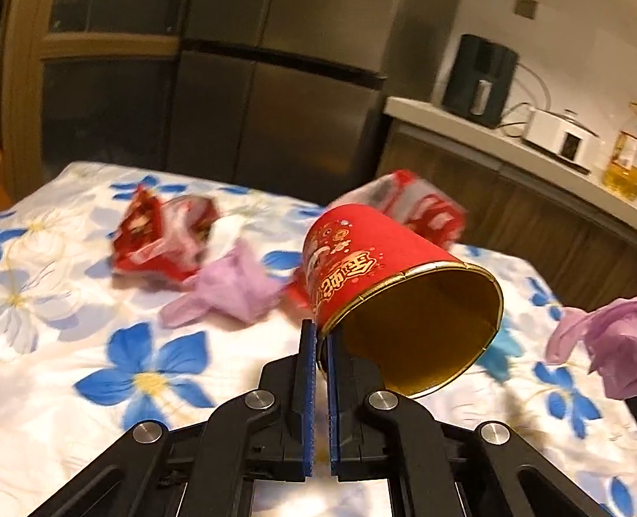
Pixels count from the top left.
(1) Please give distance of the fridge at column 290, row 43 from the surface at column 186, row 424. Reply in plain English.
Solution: In the real scene, the fridge at column 290, row 43 and the surface at column 186, row 424 are separated by 91.5 cm, point to point.
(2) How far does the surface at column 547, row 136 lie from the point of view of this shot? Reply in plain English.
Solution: The photo places the surface at column 547, row 136 at a depth of 91.9 cm.
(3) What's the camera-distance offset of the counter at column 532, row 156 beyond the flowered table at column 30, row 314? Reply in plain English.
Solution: Behind the flowered table at column 30, row 314, at a greater camera distance, sits the counter at column 532, row 156, by 56.2 cm.
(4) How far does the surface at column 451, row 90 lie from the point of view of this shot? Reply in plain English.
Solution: The distance from the camera to the surface at column 451, row 90 is 107.2 cm.
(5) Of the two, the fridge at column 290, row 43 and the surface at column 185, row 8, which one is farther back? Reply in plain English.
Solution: Comparing how far the fridge at column 290, row 43 and the surface at column 185, row 8 are from the camera, the farther is the surface at column 185, row 8.
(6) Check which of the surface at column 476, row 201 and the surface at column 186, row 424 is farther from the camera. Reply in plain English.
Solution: Looking at the surface at column 476, row 201 and the surface at column 186, row 424, the one further back is the surface at column 476, row 201.
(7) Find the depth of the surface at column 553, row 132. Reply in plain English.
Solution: The estimated depth of the surface at column 553, row 132 from the camera is 89.7 cm.
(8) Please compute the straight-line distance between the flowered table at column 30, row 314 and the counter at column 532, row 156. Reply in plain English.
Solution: The estimated distance from the counter at column 532, row 156 to the flowered table at column 30, row 314 is 97.9 cm.
